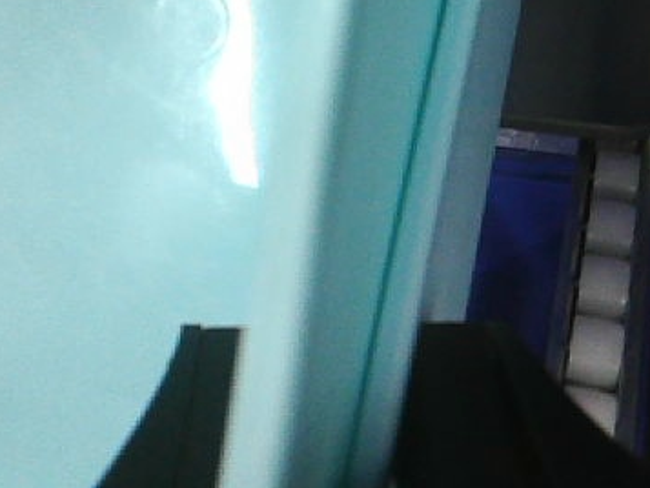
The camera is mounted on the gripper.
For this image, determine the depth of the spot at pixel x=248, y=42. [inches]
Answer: Depth: 7.5 in.
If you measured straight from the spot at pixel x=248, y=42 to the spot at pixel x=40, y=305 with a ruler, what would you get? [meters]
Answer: It's about 0.076 m.
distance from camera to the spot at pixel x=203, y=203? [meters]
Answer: Estimated at 0.195 m.
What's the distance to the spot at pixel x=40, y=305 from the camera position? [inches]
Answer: Close to 8.2 in.
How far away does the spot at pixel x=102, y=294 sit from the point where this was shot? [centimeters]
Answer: Maybe 20.2 cm.
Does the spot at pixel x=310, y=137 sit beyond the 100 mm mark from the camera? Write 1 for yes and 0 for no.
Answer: 0
